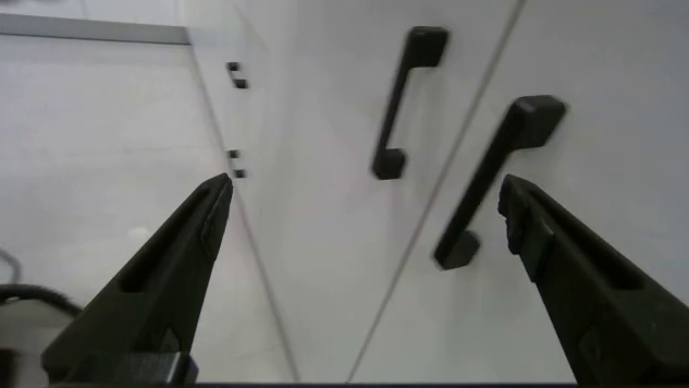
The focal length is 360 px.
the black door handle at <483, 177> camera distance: 0.156 m.
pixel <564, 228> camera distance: 0.092 m.
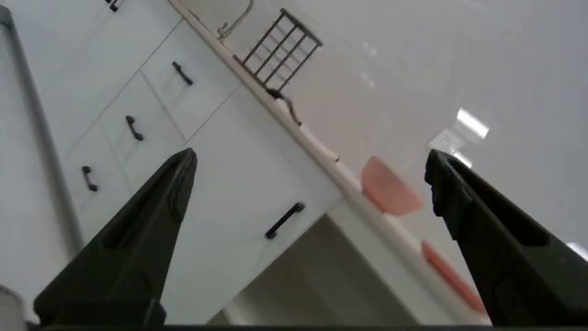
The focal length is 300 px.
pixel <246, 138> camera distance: 0.722 m.
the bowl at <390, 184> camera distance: 0.573 m.
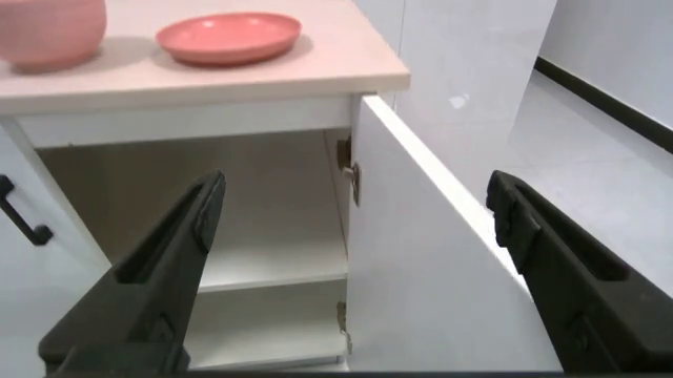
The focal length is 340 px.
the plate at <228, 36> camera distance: 0.449 m.
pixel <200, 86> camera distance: 0.331 m.
